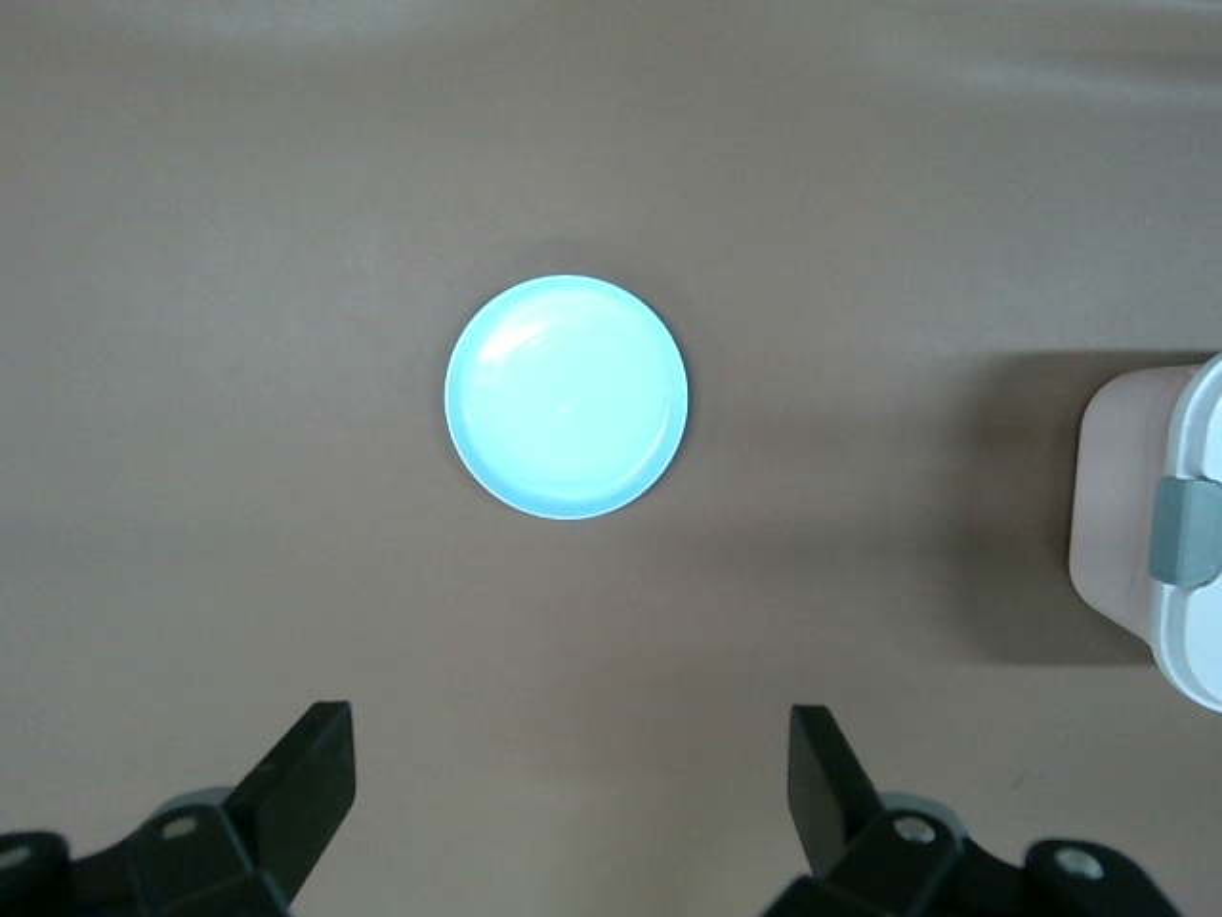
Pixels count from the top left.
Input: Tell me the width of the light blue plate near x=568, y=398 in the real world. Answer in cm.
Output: Close to 18.7 cm.
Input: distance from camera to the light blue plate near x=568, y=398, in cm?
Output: Around 57.5 cm.
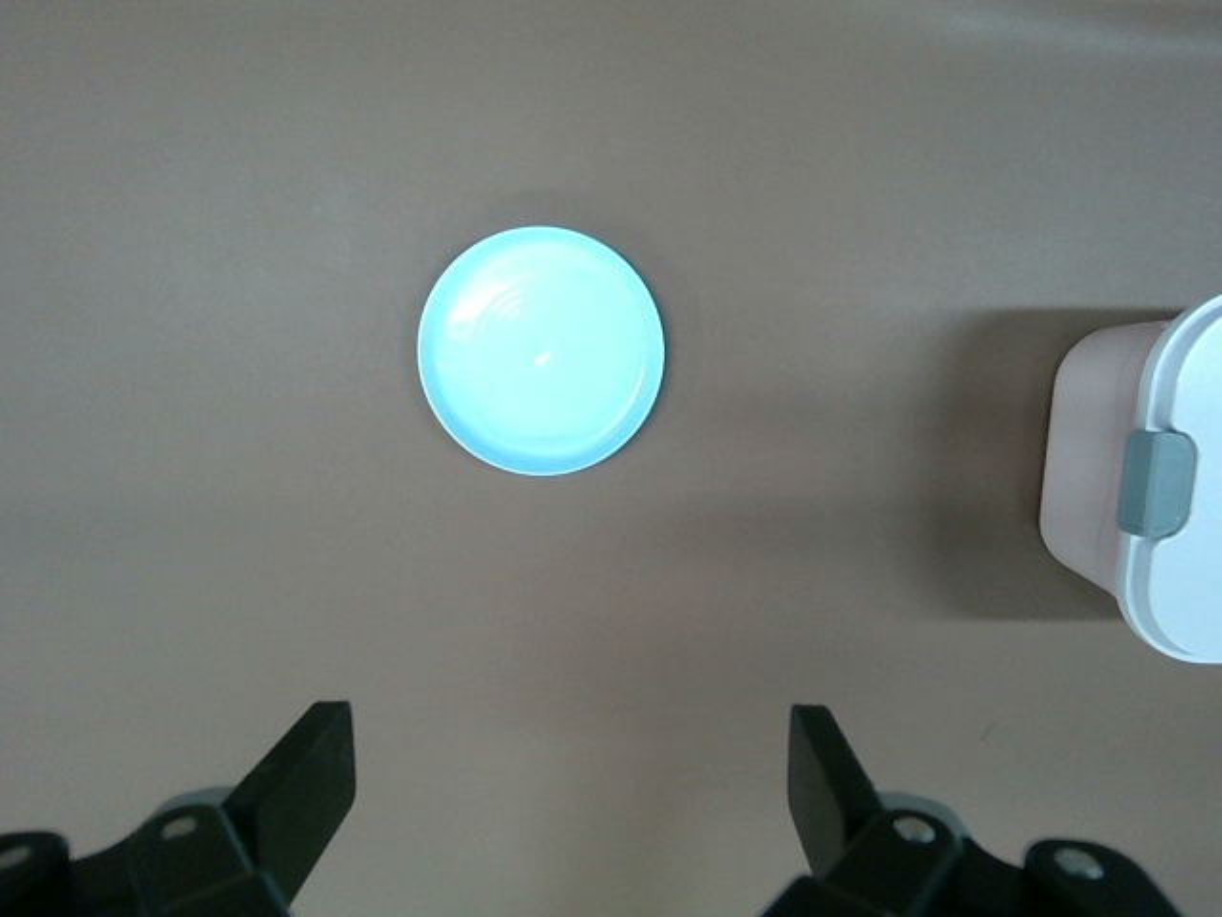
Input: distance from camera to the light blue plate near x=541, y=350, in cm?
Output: Around 56.6 cm.
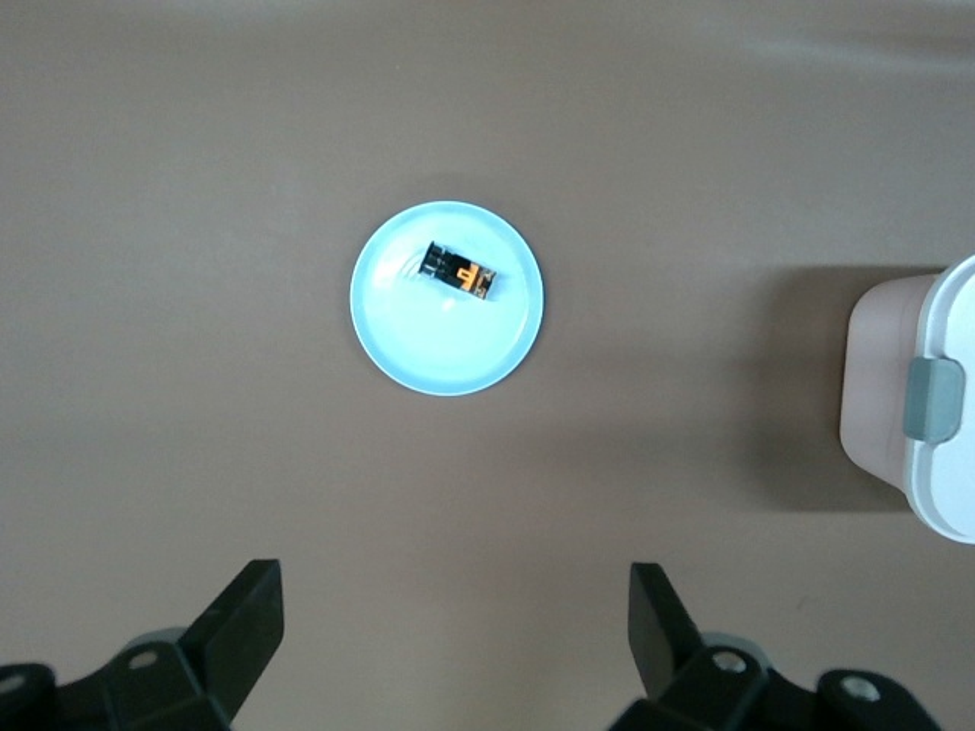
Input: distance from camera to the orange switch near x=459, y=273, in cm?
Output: Around 54.4 cm.
